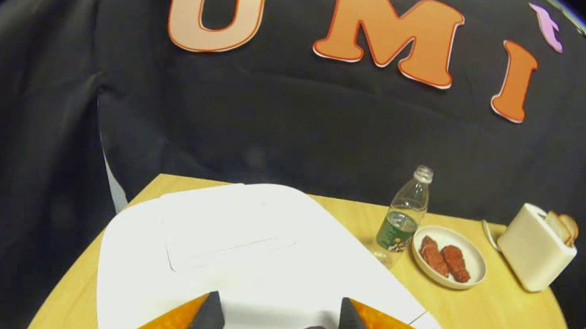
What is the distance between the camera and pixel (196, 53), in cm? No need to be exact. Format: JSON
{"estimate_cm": 58}

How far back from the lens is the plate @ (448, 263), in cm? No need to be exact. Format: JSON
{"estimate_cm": 42}

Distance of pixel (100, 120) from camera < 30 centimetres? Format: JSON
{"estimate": false}

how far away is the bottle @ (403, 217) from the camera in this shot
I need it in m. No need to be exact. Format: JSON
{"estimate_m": 0.36}

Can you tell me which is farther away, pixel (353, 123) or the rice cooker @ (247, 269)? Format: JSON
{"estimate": "pixel (353, 123)"}

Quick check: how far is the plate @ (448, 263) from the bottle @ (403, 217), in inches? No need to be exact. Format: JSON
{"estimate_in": 8}

